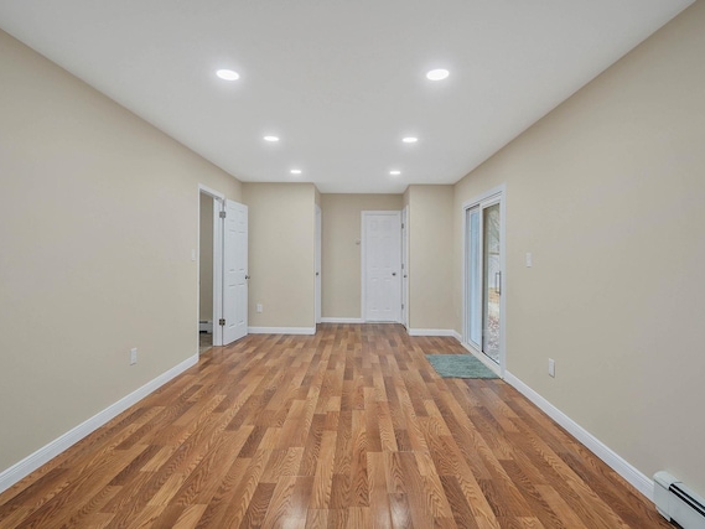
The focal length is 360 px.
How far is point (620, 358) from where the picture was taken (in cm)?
208

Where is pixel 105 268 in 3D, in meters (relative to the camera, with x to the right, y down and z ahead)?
(-1.81, 0.03, 2.66)

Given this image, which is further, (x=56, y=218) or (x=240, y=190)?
(x=240, y=190)

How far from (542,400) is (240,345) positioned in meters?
3.72

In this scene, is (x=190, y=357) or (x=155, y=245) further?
(x=190, y=357)

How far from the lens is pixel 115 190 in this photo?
277cm

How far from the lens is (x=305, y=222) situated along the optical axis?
18.8ft

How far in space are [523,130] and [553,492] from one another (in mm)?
2840

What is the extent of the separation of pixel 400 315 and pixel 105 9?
227 inches

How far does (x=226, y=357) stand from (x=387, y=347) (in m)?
2.07

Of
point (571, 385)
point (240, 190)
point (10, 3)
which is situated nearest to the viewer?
point (10, 3)

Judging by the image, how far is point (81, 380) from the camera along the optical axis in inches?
95.3

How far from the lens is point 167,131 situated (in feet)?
11.2

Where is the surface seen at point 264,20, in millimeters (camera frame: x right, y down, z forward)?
(-442, -1223, 1816)

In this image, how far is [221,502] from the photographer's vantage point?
178 cm

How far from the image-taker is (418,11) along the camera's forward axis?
68.7 inches

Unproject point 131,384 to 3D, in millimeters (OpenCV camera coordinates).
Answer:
(-1814, 986, 2974)

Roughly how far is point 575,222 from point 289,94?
221 centimetres

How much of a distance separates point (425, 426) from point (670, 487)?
1.33m

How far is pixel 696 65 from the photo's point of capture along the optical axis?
5.38 feet

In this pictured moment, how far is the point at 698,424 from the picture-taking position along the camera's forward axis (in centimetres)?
160

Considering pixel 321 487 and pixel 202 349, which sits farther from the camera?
pixel 202 349

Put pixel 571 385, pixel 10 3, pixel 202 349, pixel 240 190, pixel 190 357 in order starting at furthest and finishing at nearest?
1. pixel 240 190
2. pixel 202 349
3. pixel 190 357
4. pixel 571 385
5. pixel 10 3
